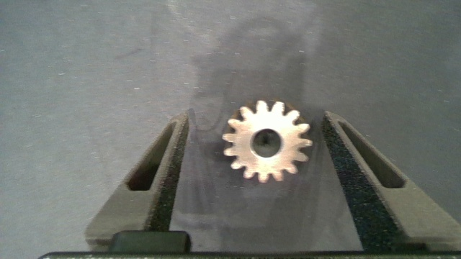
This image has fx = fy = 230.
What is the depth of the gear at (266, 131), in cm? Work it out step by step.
Real size ~ 3.6 cm
Edges: (264, 101), (270, 173)
Apparent size = sqrt((270 - 264)**2 + (173 - 101)**2) = 72 px
Depth = focal length * real size / apparent size = 230 * 3.6 / 72 = 11.5 cm
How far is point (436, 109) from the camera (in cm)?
12.7
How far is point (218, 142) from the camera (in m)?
0.143
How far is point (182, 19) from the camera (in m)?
0.125
